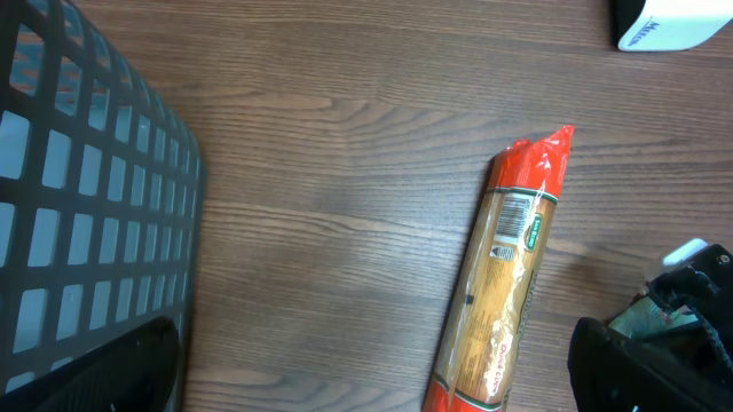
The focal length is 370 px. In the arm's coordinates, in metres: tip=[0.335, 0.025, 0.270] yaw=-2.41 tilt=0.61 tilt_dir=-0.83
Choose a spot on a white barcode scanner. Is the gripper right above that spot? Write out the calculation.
White barcode scanner: at (660, 24)
Where the gripper would land: (366, 284)
Gap right in the picture ≈ 0.278 m
Gap up in the picture ≈ 0.250 m
Picture right, in the arm's axes = (cos(yaw), sin(yaw)) = (cos(-2.41), sin(-2.41)) = (-0.744, -0.668)
Picture up, in the arm's axes = (-sin(yaw), cos(yaw)) = (0.668, -0.744)
Move = gap right × picture right + gap up × picture up = 0.278 × (-0.744, -0.668) + 0.250 × (0.668, -0.744) = (-0.040, -0.372) m
New position = tip + move = (0.335, 0.025) + (-0.040, -0.372) = (0.295, -0.347) m
Length of the move = √((-0.040)² + (-0.372)²) = 0.374 m
Lined up (within 0.02 m)? 0.374 ≥ 0.02, so no
